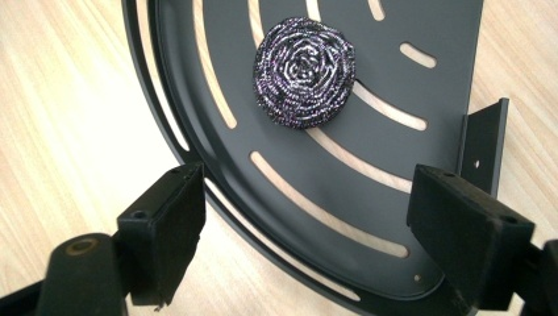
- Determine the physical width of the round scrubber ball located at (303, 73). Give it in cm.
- About 5.6 centimeters
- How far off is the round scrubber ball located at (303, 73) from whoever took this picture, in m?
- About 0.155 meters
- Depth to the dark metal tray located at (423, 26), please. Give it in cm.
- About 18.5 centimeters
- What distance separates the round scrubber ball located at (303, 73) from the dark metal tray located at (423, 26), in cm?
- About 9.5 centimeters
